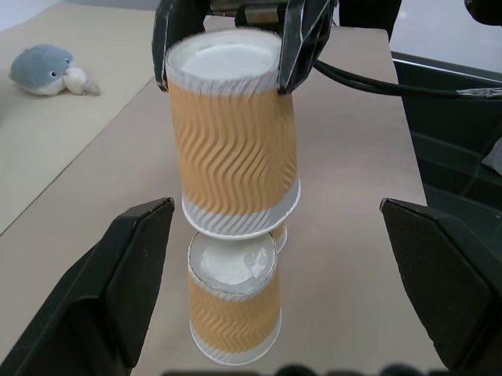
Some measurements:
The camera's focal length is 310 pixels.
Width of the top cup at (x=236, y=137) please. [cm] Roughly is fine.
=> 5 centimetres
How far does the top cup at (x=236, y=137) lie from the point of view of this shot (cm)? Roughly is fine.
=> 12 centimetres
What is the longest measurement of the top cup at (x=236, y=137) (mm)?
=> 97 millimetres
